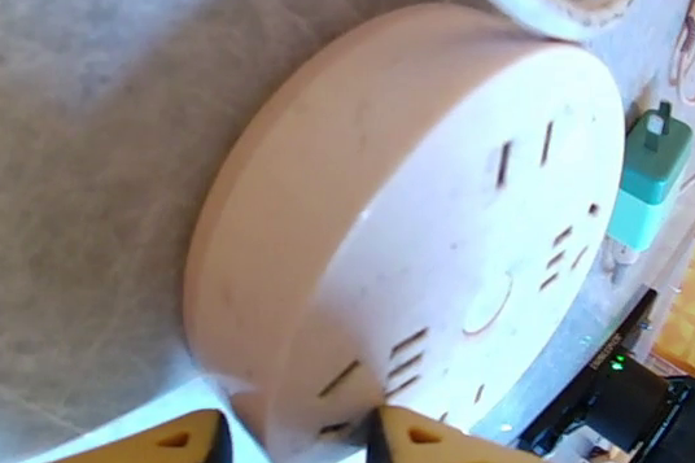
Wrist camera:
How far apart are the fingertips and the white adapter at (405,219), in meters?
Looks like 0.047 m.

